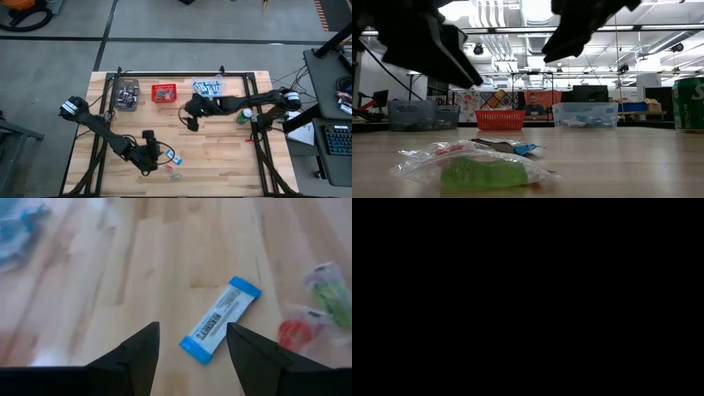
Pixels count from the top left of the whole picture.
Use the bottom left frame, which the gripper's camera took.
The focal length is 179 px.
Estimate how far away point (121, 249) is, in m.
0.275
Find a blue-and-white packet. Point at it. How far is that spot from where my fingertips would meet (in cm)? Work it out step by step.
Where the fingertips would meet: pixel (194, 329), depth ≈ 11.0 cm
Blue-and-white packet: pixel (220, 319), depth ≈ 17.3 cm
Forward = object depth - fingertip depth = 17.3 - 11.0 = 6.3 cm
Right of the fingertips ≈ 3.1 cm
Down from the fingertips ≈ 0.1 cm
Straight-line distance = sqrt(forward^2 + right^2 + down^2) = sqrt(6.3^2 + 3.1^2 + 0.1^2) = 7.0 cm
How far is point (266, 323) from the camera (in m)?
0.169
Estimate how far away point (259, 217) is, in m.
0.228
